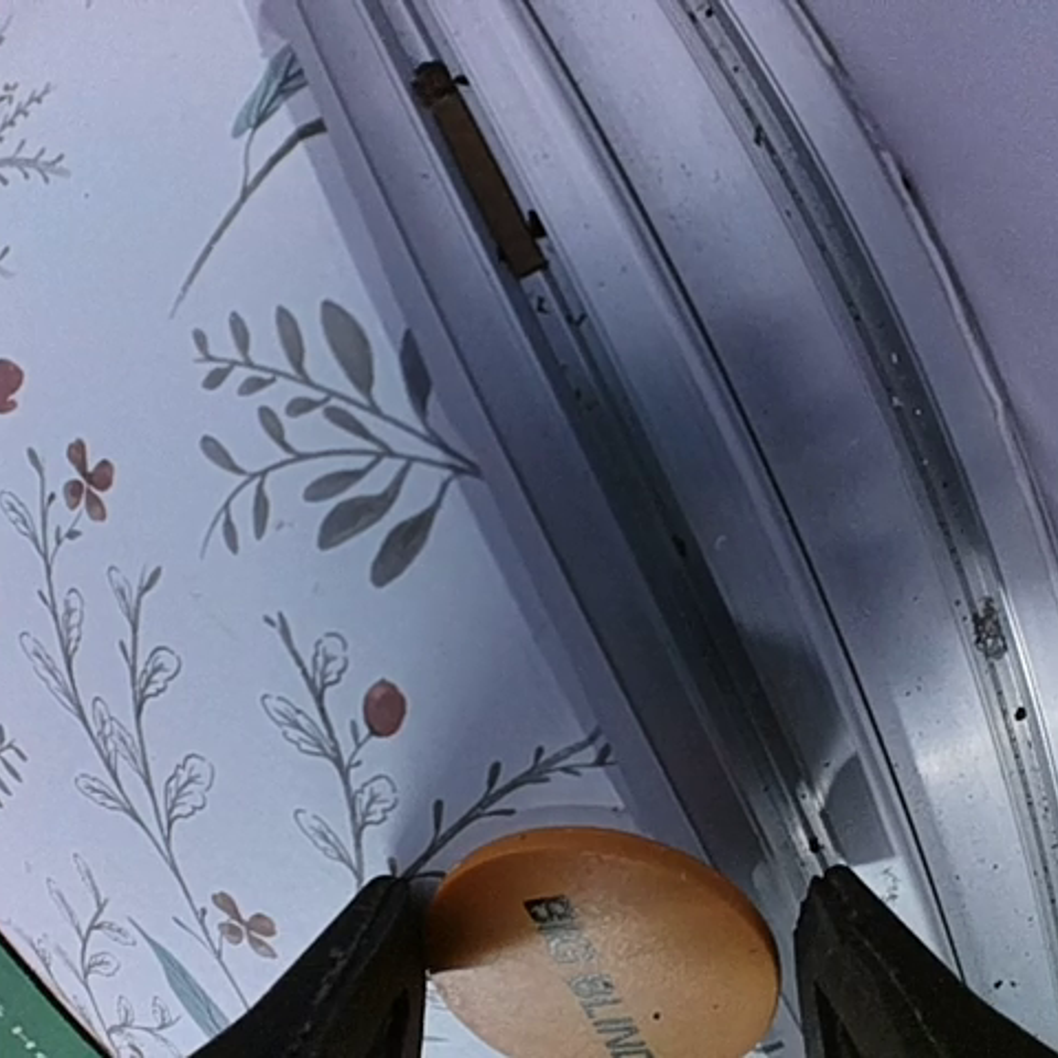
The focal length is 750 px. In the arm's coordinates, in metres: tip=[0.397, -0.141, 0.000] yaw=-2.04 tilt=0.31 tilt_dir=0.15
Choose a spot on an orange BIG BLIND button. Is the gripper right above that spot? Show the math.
Orange BIG BLIND button: at (580, 942)
Going straight down, the gripper lands at: (610, 909)
Gap right in the image ≈ -0.002 m
Gap up in the image ≈ 0.004 m
Image right, in the arm's axes = (cos(yaw), sin(yaw)) = (cos(-2.04), sin(-2.04)) = (-0.452, -0.892)
Image up, in the arm's axes = (-sin(yaw), cos(yaw)) = (0.892, -0.452)
Move = gap right × image right + gap up × image up = -0.002 × (-0.452, -0.892) + 0.004 × (0.892, -0.452) = (0.004, 0.000) m
Goal = tip + move = (0.397, -0.141) + (0.004, 0.000) = (0.401, -0.141) m
Distance to move = √(0.004² + 0.000²) = 0.004 m
Lined up (within 0.02 m)? 0.004 < 0.02, so yes
